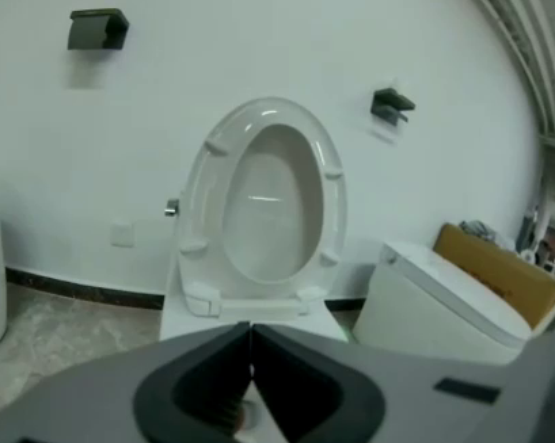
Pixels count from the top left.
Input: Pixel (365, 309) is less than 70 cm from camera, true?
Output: nope
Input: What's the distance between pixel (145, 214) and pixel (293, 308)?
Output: ~57.7 cm
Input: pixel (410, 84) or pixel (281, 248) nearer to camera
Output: pixel (281, 248)
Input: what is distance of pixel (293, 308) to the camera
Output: ~42.5 cm
